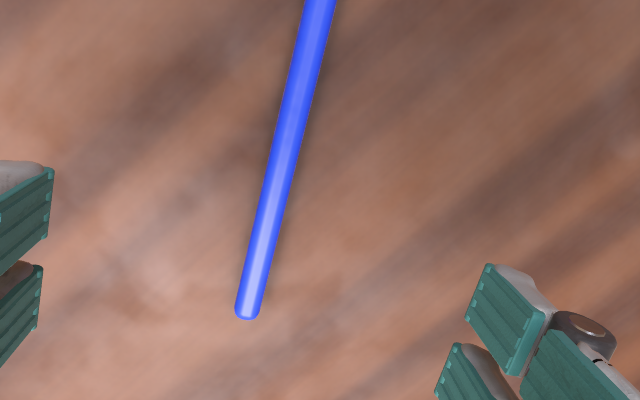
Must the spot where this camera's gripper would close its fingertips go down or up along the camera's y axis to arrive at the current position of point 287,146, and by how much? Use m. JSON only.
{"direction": "up", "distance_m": 0.045}

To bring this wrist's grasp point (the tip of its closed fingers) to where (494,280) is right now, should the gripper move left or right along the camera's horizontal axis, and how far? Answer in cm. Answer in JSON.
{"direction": "right", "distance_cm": 6.4}

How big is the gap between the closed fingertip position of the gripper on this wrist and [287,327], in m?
0.068

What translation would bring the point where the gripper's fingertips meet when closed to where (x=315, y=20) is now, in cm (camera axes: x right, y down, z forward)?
(1.4, -8.4, 1.4)

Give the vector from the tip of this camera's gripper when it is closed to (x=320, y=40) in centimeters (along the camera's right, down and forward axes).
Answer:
(1.5, -7.8, 1.7)

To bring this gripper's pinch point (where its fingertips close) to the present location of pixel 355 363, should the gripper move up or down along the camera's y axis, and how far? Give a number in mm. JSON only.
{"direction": "down", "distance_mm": 44}

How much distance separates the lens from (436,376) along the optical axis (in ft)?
0.738

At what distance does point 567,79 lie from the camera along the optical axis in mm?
186

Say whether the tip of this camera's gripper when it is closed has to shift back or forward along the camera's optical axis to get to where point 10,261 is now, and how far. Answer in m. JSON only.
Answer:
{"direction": "back", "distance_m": 0.033}

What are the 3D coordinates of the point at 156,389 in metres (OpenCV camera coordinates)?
(-0.068, 0.079, 0.212)

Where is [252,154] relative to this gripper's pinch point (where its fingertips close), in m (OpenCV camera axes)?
(-0.009, -0.043, 0.037)

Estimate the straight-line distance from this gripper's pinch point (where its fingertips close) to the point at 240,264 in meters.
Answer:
0.053

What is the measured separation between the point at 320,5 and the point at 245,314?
114mm

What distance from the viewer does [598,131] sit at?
7.63 inches

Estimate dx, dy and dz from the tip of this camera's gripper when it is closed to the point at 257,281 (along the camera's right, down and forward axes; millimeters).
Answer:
(-8, 4, 43)

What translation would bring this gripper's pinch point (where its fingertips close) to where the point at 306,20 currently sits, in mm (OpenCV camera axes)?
(11, -84, 15)

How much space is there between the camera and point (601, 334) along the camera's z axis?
118 mm

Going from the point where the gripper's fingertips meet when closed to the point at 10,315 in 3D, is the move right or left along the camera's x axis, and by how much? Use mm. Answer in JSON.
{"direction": "left", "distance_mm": 58}
